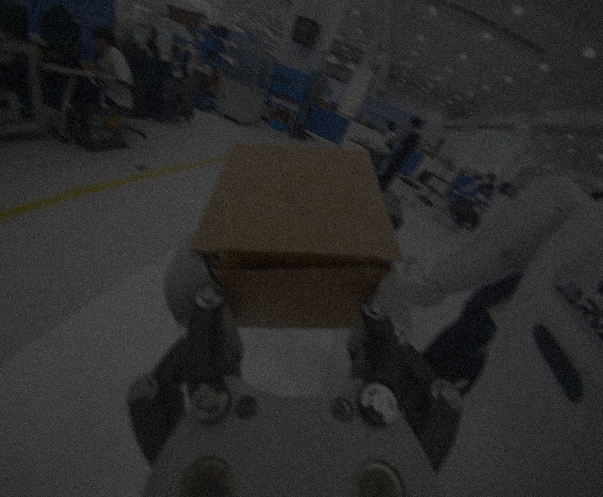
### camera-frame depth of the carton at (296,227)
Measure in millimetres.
Roughly 96 millimeters.

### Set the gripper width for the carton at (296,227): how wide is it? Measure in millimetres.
Somewhere near 84 millimeters.

